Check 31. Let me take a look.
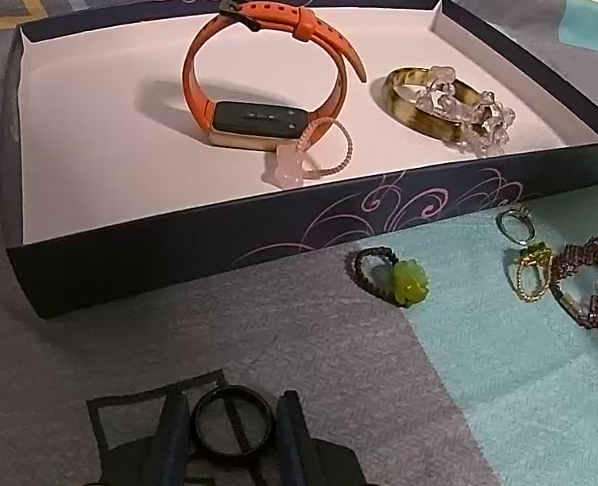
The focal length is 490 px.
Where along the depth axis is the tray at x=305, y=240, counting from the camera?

The depth is 16.3 centimeters.

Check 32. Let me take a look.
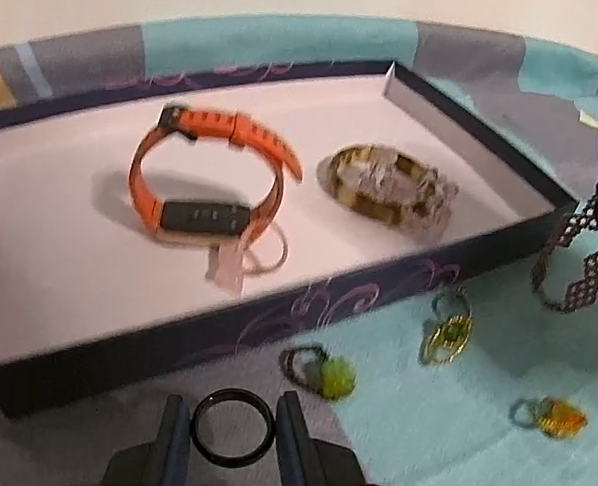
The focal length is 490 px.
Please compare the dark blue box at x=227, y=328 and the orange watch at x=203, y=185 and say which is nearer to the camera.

The nearer one is the dark blue box.

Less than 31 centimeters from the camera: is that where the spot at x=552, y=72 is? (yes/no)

no

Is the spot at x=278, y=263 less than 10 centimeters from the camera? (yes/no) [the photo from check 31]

no

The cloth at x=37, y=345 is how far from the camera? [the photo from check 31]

Estimated at 12.8 centimeters.

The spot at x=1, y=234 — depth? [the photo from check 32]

20.4 centimeters.

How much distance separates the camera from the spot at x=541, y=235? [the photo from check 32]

That's 24.4 centimeters.

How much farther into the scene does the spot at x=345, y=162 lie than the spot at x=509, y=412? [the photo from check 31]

Roughly 6.0 centimeters farther from the camera.

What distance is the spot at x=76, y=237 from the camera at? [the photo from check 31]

It's roughly 11.9 centimeters from the lens.

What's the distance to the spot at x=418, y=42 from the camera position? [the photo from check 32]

Close to 43.3 centimeters.

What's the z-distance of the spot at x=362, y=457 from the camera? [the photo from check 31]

Close to 12.2 centimeters.

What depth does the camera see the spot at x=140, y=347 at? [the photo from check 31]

Around 13.4 centimeters.

